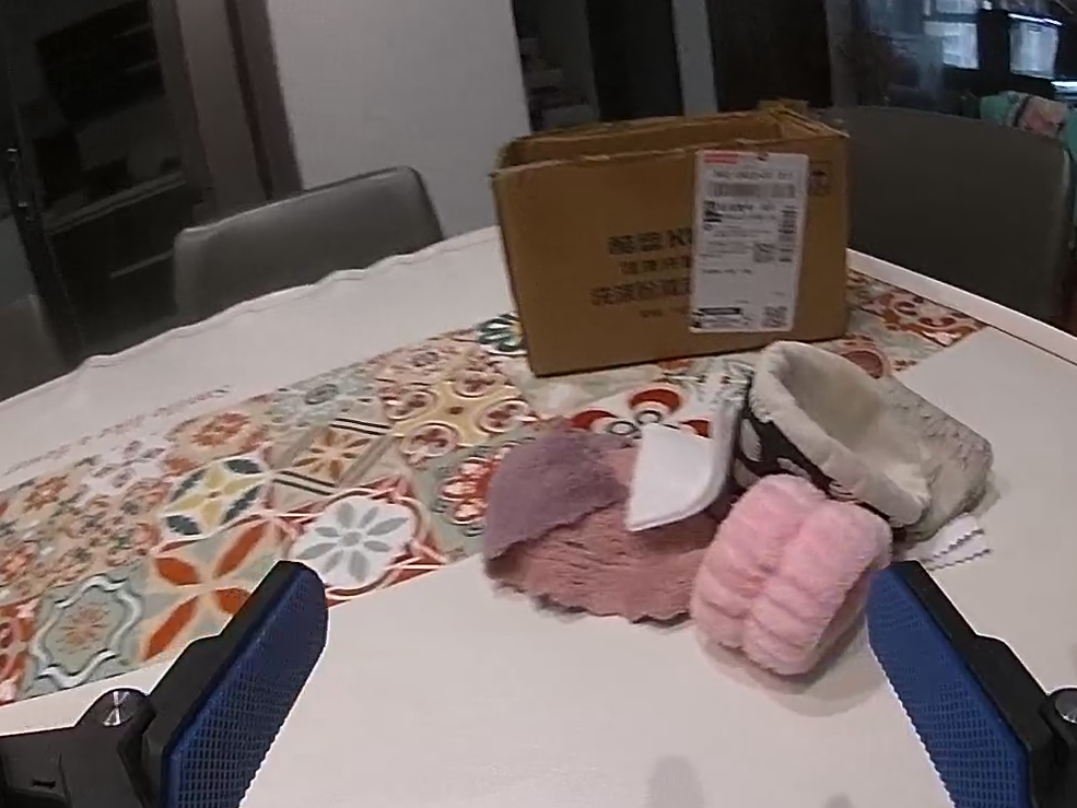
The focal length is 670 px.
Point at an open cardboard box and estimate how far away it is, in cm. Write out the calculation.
Pixel: (676, 242)
Edge pixels: (505, 260), (848, 213)
Apparent size = sqrt((848 - 505)**2 + (260 - 213)**2) = 346 px
Real size ~ 23.4 cm
Distance from the camera = focal length * real size / apparent size = 670 * 23.4 / 346 = 45.3 cm
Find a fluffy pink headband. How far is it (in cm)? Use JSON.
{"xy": [786, 573], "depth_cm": 21.7}
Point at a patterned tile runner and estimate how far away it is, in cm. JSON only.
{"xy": [167, 496], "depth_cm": 40.0}
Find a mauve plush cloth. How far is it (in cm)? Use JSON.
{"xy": [573, 529], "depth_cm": 29.2}
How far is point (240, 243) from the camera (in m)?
0.78
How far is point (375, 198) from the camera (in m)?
0.83
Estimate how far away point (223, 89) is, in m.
1.38
